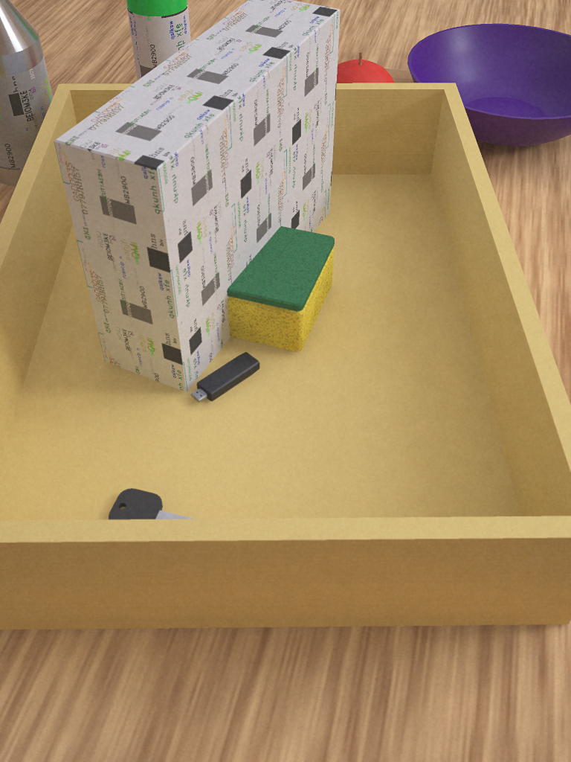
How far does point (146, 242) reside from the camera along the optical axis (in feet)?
1.285

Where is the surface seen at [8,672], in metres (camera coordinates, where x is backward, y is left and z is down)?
(-0.350, 0.125, 0.131)

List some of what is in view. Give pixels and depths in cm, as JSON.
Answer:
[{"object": "bowl", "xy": [502, 79], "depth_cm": 73.3}]

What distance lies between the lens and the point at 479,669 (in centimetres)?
35.2

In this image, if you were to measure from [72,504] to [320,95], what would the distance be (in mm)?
299

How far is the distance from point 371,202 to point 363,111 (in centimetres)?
6.8

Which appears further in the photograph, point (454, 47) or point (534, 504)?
point (454, 47)

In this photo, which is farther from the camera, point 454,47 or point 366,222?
point 454,47

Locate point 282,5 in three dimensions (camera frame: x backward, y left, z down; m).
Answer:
(-0.490, 0.002, -0.237)

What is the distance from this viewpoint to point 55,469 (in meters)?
0.424

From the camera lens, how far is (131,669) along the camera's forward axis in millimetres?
351

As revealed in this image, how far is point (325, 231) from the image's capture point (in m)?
0.578

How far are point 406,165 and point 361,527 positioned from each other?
1.300ft

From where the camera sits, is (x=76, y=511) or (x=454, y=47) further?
(x=454, y=47)

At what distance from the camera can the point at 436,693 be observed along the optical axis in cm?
34.4

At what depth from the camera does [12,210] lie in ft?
1.542

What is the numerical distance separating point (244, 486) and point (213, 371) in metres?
0.082

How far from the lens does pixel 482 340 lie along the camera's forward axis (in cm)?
47.6
